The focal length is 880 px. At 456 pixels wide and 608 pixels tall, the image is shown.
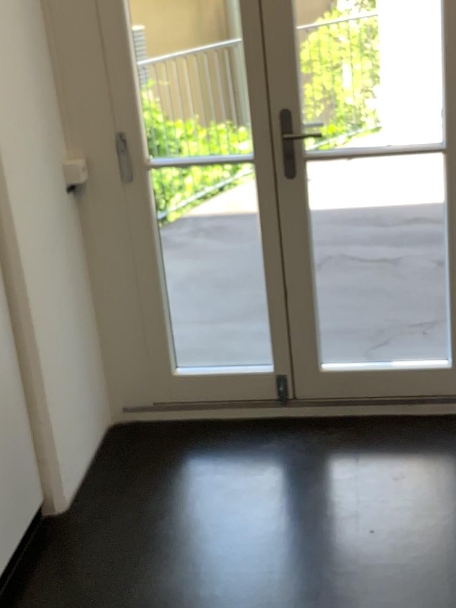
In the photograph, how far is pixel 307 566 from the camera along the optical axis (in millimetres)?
2422

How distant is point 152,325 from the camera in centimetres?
314

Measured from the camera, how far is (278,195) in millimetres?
2901

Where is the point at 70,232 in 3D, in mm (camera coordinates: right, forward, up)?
(-526, 2959, 242)

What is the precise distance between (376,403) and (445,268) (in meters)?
0.56

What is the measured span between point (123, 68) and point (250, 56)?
0.42 meters

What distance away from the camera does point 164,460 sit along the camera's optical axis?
3012 millimetres

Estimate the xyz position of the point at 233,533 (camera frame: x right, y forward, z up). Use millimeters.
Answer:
(19, 2595, -661)

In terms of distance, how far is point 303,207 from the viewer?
291 centimetres

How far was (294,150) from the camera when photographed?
9.30 ft

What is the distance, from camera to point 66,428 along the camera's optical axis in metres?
2.82

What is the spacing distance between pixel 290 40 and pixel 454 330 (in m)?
1.11

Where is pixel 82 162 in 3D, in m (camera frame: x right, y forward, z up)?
(-0.49, 2.94, 0.47)

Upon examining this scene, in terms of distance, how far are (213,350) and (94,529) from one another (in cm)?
80

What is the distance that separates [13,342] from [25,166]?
19.8 inches

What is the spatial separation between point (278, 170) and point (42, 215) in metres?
0.78

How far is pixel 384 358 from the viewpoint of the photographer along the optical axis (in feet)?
11.0

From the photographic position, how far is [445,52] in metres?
2.63
